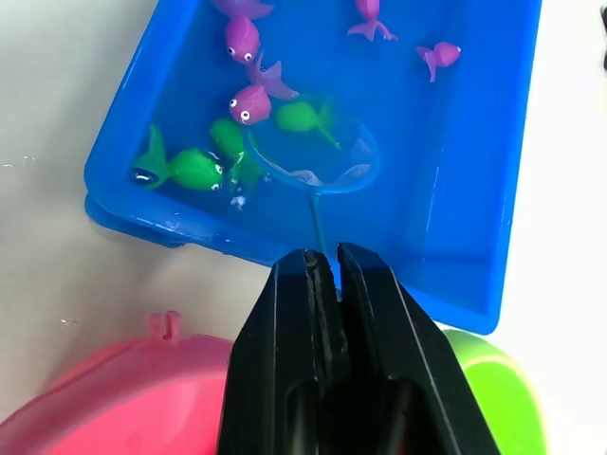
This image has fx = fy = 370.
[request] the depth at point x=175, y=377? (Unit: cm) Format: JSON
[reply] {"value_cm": 12.4}
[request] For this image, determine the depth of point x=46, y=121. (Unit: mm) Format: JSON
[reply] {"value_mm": 162}
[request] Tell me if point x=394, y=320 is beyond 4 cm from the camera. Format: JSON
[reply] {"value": true}
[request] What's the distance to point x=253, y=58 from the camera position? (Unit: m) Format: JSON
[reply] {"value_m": 0.191}
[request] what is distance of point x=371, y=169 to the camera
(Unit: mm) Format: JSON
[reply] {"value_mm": 225}
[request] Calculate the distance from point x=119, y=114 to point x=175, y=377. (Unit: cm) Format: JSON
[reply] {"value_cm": 9.0}
